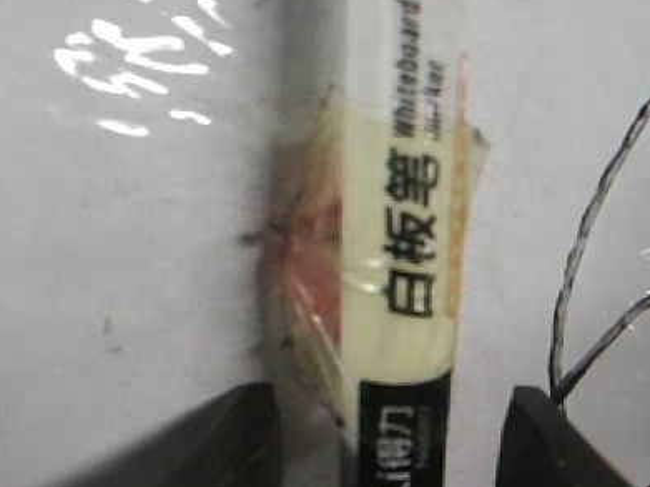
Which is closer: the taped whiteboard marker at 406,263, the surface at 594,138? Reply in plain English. Between the surface at 594,138 and the taped whiteboard marker at 406,263, the nearer to the camera turns out to be the taped whiteboard marker at 406,263.
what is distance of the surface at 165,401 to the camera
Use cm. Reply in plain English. In this image, the depth of the surface at 165,401 is roughly 11.7 cm.
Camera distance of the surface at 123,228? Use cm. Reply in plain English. The z-distance from the camera to the surface at 123,228 is 10.7 cm.
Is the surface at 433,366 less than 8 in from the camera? yes
